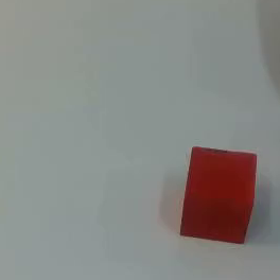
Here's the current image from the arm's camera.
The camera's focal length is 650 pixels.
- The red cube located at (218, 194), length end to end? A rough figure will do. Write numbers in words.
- Seven centimetres.
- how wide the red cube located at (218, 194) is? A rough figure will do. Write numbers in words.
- Five centimetres.
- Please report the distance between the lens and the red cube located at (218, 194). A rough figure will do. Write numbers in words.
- Forty-six centimetres.
